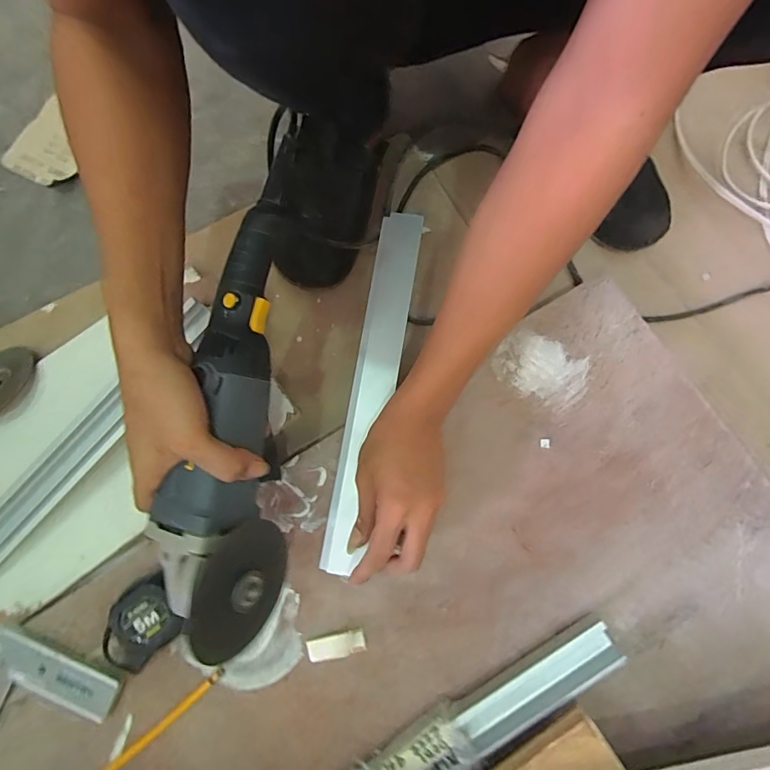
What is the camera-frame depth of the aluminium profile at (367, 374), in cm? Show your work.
Edges: (406, 213), (338, 575)
Real size across the view ≈ 37.6 cm
Apparent size = sqrt((406 - 338)^2 + (575 - 213)^2) = 368 px
Focal length ≈ 440 px
Depth = focal length * real size / apparent size = 440 * 37.6 / 368 = 45.0 cm
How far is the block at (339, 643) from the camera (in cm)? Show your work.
Edges: (306, 653), (365, 640)
Real size across the view ≈ 5.7 cm
Apparent size = sqrt((365 - 306)^2 + (653 - 640)^2) = 60 px
Depth = focal length * real size / apparent size = 440 * 5.7 / 60 = 41.8 cm
